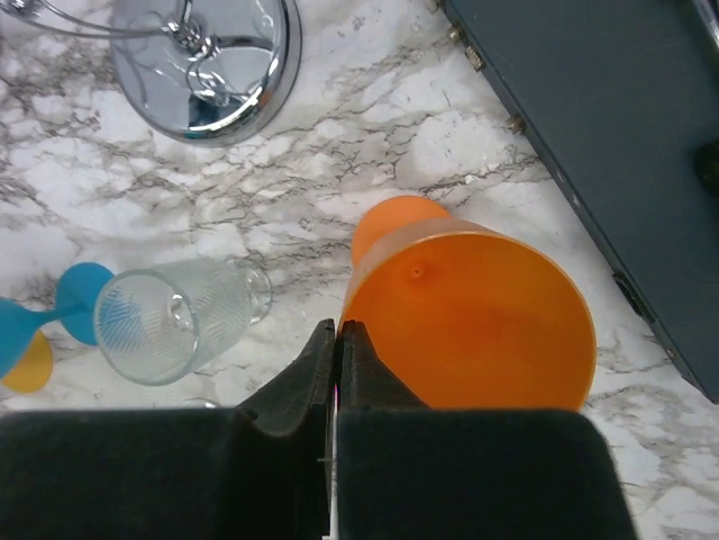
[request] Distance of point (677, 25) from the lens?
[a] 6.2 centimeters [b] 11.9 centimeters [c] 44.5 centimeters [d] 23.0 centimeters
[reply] d
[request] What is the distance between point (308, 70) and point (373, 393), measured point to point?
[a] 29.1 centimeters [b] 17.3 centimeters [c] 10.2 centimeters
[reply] a
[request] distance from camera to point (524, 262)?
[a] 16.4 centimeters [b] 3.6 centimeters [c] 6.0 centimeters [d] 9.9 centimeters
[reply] a
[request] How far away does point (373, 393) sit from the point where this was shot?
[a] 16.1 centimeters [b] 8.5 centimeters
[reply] b
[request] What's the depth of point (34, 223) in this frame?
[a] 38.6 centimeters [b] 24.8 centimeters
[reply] a
